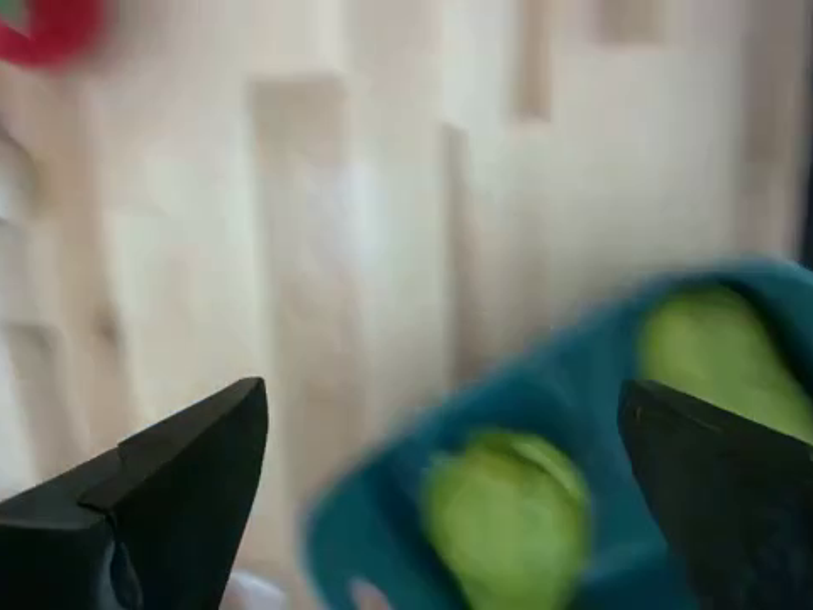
Q1. Using top-left origin pixel coordinates, which of the green fruit at x=507, y=490 or the red toy tomato at x=33, y=33 has the minimum vertical coordinate?
A1. the red toy tomato

Q2. Which way would you flick the green fruit at x=507, y=490, left or right from the camera's view, to shrink its gap to the red toy tomato at x=33, y=33?
A2. left

Q3. If we cropped this photo down to only its left half, would the red toy tomato at x=33, y=33 still be in it?
A3. yes

